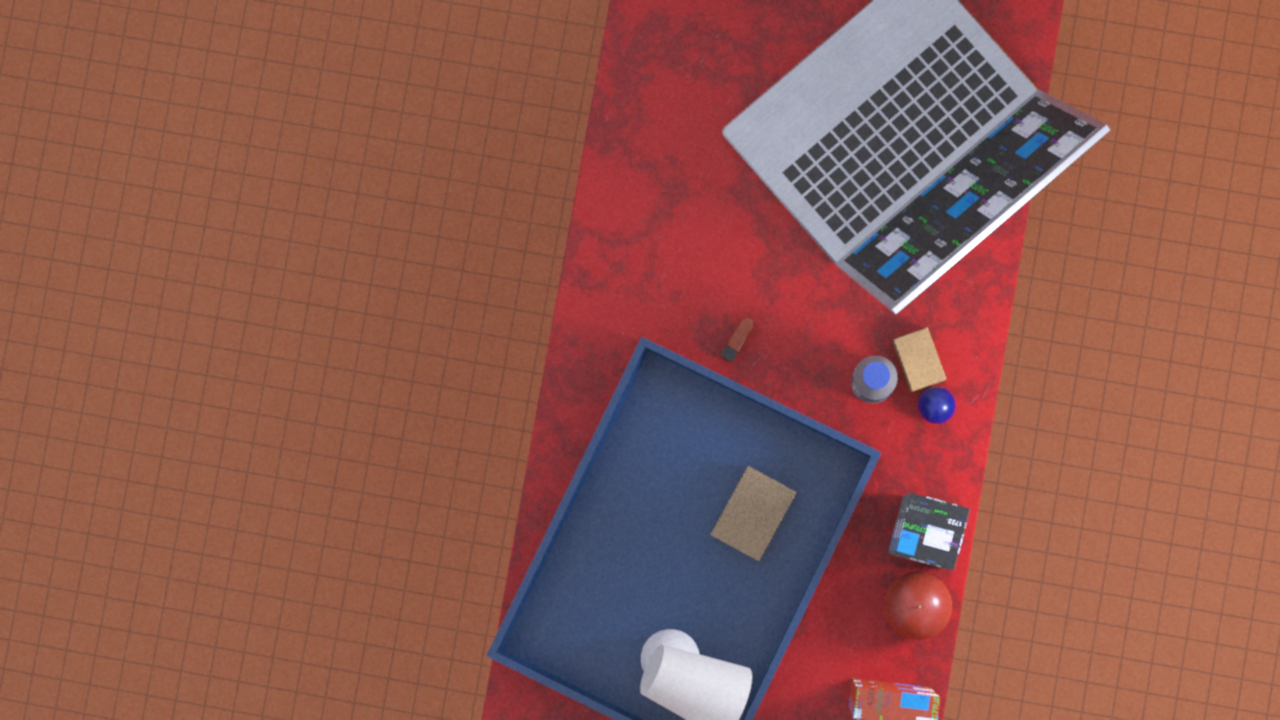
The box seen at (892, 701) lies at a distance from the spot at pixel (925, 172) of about 0.62 meters.
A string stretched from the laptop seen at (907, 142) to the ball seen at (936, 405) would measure 0.31 meters.
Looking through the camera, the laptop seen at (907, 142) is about 3.06 meters away.
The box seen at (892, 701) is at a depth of 2.84 meters.
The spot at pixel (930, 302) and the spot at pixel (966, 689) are 0.83 meters apart.
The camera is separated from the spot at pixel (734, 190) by 3.07 meters.
